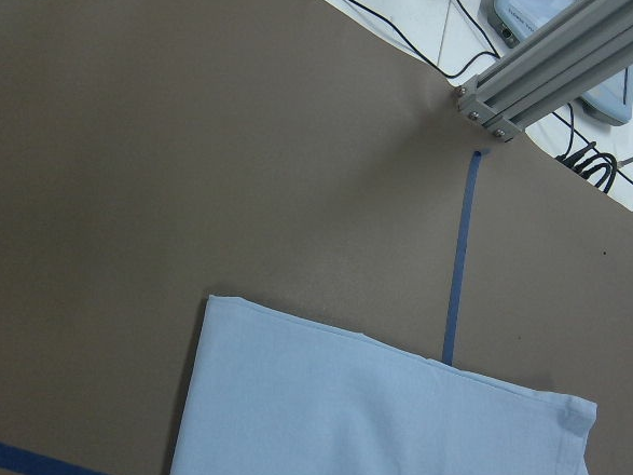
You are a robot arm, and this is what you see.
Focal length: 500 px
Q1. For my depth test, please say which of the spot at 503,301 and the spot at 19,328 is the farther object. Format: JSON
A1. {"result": "spot at 503,301"}

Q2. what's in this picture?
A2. a pale blue piece of fabric on a brown tabletop, with blue tape lines, a metal beam and some cables around it.

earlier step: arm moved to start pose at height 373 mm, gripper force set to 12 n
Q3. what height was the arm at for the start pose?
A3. 373 mm

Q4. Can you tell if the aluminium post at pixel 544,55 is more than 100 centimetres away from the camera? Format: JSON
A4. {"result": false}

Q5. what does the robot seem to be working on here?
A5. it looks like some kind of cloth handling, maybe folding or spreading it out.

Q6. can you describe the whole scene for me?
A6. a light blue cloth lies on a plain brown surface marked with strips of blue tape. in the upper right there's a grey metal beam bolted together at its end. past the edge of the surface you can see black cables and some pale equipment on a white floor.

